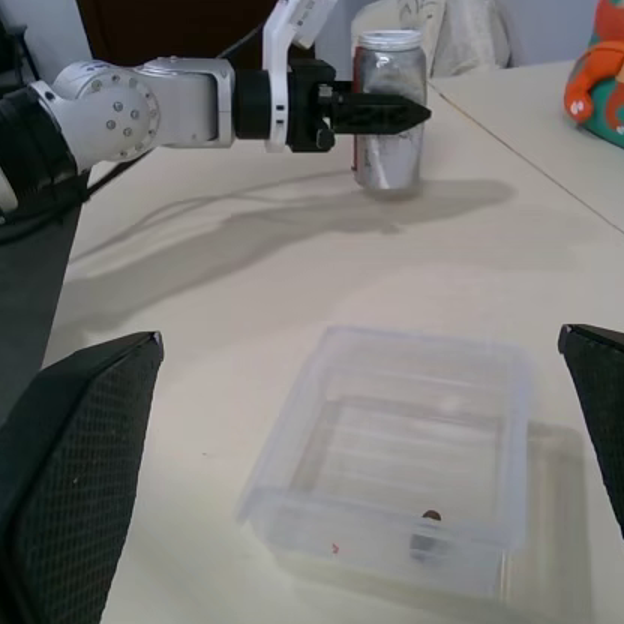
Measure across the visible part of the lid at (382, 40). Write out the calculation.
Actual span ≈ 4.4 cm
Opposite edges: (359, 40), (422, 40)
Apparent span = 422 − 359 = 63 px
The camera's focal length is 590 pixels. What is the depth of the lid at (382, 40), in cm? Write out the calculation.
Depth = focal length × actual span ÷ apparent span = 590 × 4.4 ÷ 63 = 41.2 cm
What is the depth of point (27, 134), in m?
0.339
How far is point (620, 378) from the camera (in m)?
0.085
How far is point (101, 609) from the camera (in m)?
0.073
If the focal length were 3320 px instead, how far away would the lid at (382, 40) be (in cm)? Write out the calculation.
Depth = focal length × actual span ÷ apparent span = 3320 × 4.4 ÷ 63 = 231.9 cm
